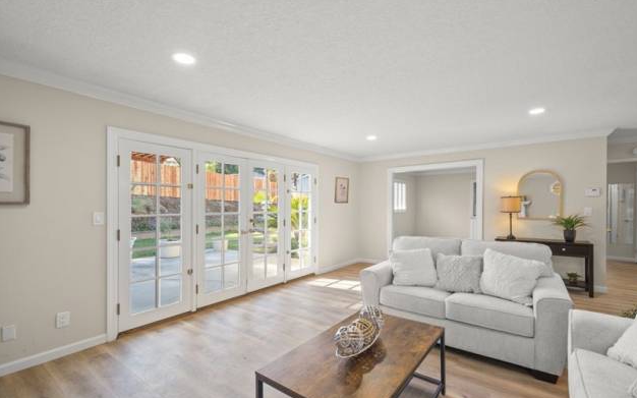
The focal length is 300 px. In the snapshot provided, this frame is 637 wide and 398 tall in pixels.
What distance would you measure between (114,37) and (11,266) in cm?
188

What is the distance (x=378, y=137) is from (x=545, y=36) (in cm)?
281

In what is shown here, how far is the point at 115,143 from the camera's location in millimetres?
2868

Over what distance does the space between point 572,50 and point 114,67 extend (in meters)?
3.34

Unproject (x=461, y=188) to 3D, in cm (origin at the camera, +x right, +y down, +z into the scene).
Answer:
(377, -25, 773)

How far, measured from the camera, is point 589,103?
119 inches

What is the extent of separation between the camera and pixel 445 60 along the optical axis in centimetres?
220

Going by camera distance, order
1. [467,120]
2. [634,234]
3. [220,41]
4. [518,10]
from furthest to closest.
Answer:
1. [634,234]
2. [467,120]
3. [220,41]
4. [518,10]

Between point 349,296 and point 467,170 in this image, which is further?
point 467,170

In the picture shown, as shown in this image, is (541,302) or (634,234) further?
(634,234)

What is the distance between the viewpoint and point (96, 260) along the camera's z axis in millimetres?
2726

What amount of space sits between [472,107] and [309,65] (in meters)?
1.95

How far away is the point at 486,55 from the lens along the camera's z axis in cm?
211

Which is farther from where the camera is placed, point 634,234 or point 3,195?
point 634,234

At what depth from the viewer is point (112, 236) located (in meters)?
2.81

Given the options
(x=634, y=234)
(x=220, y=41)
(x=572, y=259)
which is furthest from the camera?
(x=634, y=234)

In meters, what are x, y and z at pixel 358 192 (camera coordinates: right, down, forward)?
(0.89, -0.12, 6.49)

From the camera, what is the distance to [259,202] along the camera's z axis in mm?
4322

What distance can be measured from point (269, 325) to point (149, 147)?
223 cm

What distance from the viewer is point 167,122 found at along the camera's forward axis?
3.28 meters

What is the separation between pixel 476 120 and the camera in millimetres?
3666

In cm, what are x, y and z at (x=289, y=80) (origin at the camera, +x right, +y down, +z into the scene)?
(-24, -101, 259)

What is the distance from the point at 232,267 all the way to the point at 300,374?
274cm
